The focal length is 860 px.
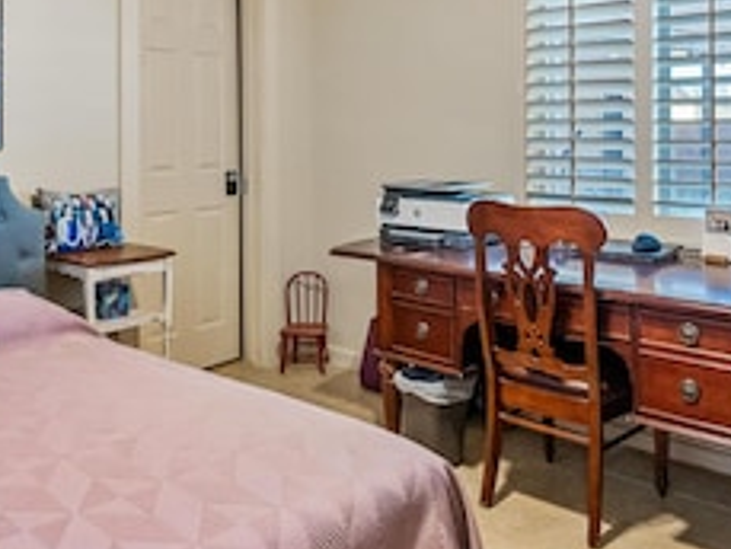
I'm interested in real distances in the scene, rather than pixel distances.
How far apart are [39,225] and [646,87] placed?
2374 mm

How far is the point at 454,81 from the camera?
380 cm

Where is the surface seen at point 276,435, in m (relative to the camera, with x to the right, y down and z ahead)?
(-0.20, 0.35, 2.05)

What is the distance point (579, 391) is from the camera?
277cm

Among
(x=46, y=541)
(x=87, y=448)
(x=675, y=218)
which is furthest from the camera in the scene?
(x=675, y=218)

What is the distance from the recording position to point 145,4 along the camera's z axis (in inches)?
152

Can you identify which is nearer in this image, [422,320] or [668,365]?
[668,365]

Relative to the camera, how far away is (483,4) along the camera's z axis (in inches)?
143

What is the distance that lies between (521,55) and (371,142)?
959 mm

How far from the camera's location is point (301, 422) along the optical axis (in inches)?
83.9

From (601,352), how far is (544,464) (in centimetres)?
73

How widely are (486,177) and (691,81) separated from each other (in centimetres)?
100

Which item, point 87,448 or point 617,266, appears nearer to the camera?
point 87,448

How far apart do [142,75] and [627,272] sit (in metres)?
2.36

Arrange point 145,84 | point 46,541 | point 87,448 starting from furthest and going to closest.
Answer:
point 145,84
point 87,448
point 46,541

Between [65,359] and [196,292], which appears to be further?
[196,292]

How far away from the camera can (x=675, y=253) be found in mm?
3112

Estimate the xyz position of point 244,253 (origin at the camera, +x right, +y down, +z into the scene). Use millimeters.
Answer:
(-630, -138, 4498)

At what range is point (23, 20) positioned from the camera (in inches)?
131

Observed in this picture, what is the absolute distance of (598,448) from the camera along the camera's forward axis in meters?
2.73

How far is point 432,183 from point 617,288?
49.6 inches

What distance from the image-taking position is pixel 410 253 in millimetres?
3273

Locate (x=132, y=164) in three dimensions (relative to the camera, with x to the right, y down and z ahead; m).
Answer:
(-1.04, -0.51, 3.79)
